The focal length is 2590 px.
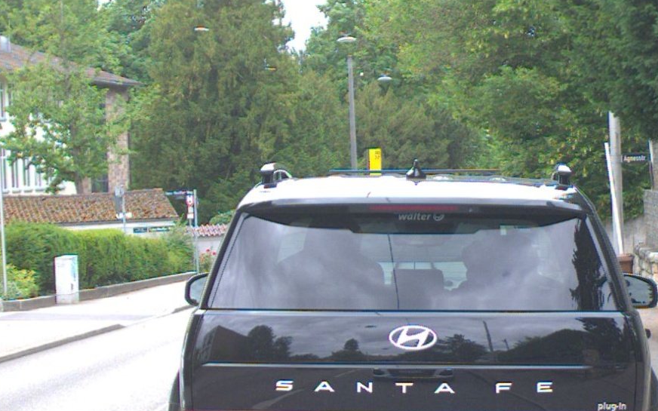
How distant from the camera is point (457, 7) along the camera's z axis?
58.1 metres

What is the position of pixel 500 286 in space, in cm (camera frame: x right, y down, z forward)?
(60, 28, 900)

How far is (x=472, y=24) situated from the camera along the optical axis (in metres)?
60.9

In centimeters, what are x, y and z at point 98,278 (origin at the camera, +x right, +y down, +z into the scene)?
(-518, 164, 5818)

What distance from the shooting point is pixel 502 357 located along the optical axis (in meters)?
8.79

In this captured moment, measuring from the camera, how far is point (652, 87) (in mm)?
31047

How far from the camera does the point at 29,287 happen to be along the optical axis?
180ft

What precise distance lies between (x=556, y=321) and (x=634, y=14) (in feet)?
67.0

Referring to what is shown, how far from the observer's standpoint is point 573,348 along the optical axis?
8.87m

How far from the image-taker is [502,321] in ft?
29.0

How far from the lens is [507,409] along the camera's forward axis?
882 centimetres

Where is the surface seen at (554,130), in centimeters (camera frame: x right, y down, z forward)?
(522, -173, 5999)

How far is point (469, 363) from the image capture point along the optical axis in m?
8.79

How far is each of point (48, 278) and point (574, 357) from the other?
47.6 metres
